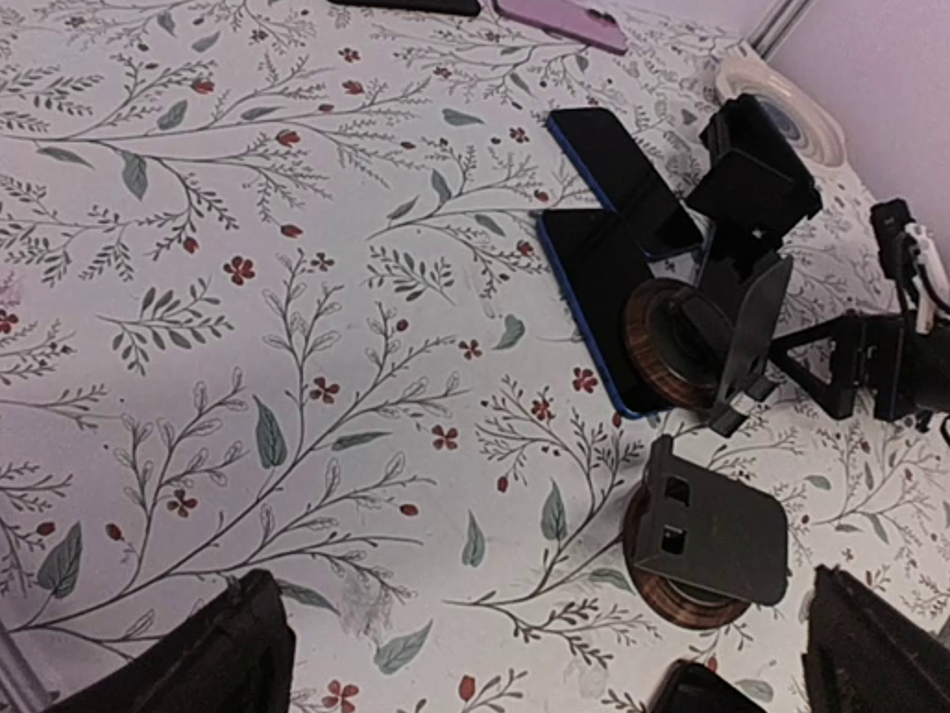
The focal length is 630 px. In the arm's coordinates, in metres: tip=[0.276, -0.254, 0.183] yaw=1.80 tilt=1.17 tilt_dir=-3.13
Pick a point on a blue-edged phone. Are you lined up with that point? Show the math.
Blue-edged phone: at (594, 255)
Spot straight below the gripper: (358, 665)
Gap right in the picture ≈ 0.112 m
Gap up in the picture ≈ 0.252 m
Picture right, in the arm's axes = (cos(yaw), sin(yaw)) = (cos(1.80), sin(1.80)) = (-0.227, 0.974)
Picture up, in the arm's axes = (-sin(yaw), cos(yaw)) = (-0.974, -0.227)
Move = gap right × picture right + gap up × picture up = 0.112 × (-0.227, 0.974) + 0.252 × (-0.974, -0.227) = (-0.271, 0.052) m
Goal = tip + move = (0.276, -0.254) + (-0.271, 0.052) = (0.005, -0.202) m
Length of the move = √((-0.271)² + 0.052²) = 0.276 m
Lined up (within 0.02 m)? 0.276 ≥ 0.02, so no
